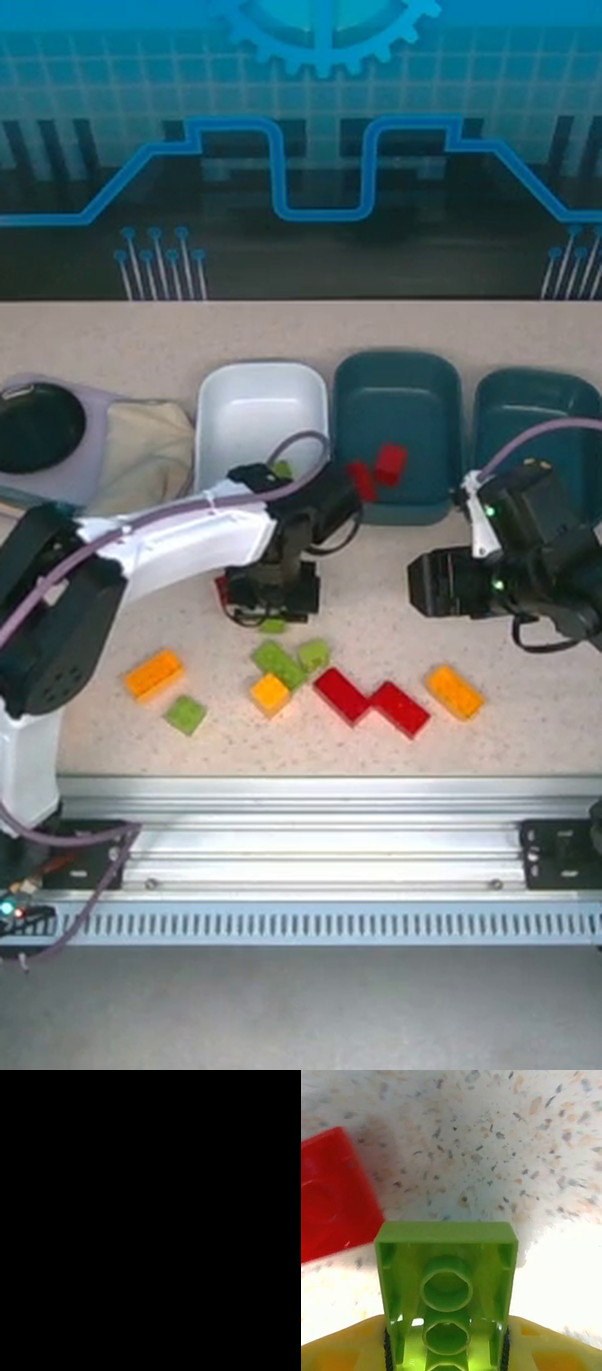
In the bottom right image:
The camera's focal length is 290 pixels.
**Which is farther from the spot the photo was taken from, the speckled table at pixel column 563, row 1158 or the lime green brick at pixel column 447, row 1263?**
the speckled table

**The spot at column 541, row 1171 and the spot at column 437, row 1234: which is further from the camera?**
the spot at column 541, row 1171

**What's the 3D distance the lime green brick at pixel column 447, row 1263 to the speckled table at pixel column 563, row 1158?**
5.3 cm

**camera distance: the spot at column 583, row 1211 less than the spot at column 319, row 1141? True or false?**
false

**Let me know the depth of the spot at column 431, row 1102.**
9.0 cm

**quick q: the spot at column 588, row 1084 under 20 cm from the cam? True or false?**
true

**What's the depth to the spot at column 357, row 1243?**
8.7 cm

